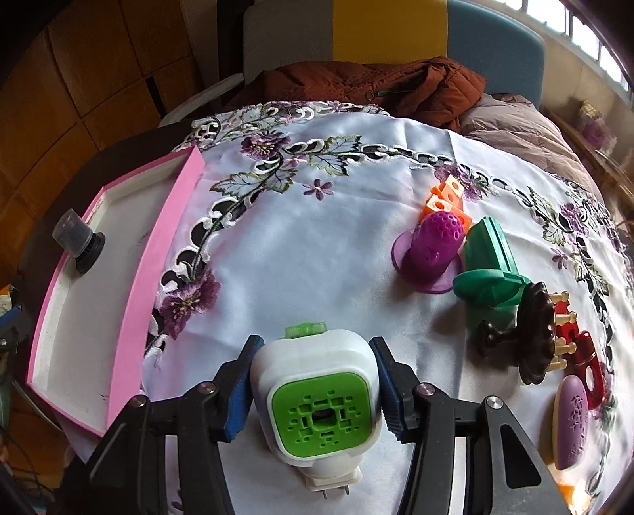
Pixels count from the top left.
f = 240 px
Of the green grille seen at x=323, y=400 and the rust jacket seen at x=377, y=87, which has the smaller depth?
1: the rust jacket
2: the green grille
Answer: 2: the green grille
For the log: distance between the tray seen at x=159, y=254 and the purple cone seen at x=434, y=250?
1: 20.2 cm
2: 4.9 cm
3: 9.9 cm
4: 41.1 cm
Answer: 1: 20.2 cm
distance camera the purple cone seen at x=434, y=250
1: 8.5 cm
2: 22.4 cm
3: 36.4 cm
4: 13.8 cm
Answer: 4: 13.8 cm
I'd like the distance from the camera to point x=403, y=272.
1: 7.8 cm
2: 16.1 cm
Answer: 2: 16.1 cm
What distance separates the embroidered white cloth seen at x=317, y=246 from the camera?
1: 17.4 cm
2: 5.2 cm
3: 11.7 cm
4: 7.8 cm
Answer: 1: 17.4 cm
